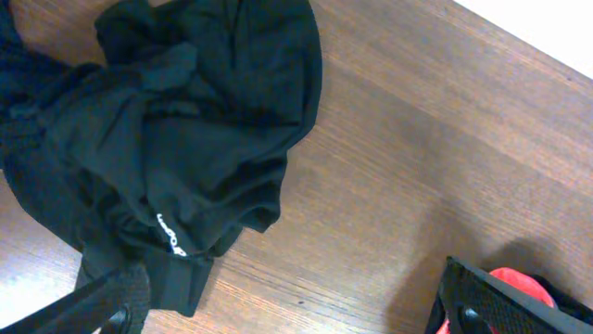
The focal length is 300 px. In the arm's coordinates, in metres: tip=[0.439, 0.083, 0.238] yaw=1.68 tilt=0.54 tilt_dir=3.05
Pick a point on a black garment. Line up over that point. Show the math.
Black garment: pixel (146, 139)
Spot straight below the gripper: (272, 216)
Gap right in the image ≈ -0.102 m
Gap up in the image ≈ 0.064 m
Image right, in the arm's axes = (cos(yaw), sin(yaw)) = (cos(1.68), sin(1.68)) = (-0.109, 0.994)
Image up, in the arm's axes = (-sin(yaw), cos(yaw)) = (-0.994, -0.109)
Move = gap right * image right + gap up * image up = -0.102 * (-0.109, 0.994) + 0.064 * (-0.994, -0.109) = (-0.052, -0.108) m
New position = tip + move = (0.439, 0.083) + (-0.052, -0.108) = (0.387, -0.025) m
Distance to move = sqrt((-0.052)^2 + (-0.108)^2) = 0.120 m
Lined up to begin with (within 0.02 m)? 0.120 >= 0.02, so no
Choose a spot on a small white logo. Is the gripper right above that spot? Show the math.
Small white logo: pixel (178, 250)
Spot straight below the gripper: (272, 216)
Gap right in the image ≈ -0.086 m
Gap up in the image ≈ -0.031 m
Image right, in the arm's axes = (cos(yaw), sin(yaw)) = (cos(1.68), sin(1.68)) = (-0.109, 0.994)
Image up, in the arm's axes = (-sin(yaw), cos(yaw)) = (-0.994, -0.109)
Move = gap right * image right + gap up * image up = -0.086 * (-0.109, 0.994) + (-0.031) * (-0.994, -0.109) = (0.040, -0.082) m
New position = tip + move = (0.439, 0.083) + (0.040, -0.082) = (0.479, 0.001) m
Distance to move = sqrt(0.040^2 + (-0.082)^2) = 0.091 m
Lined up (within 0.02 m)? 0.091 >= 0.02, so no
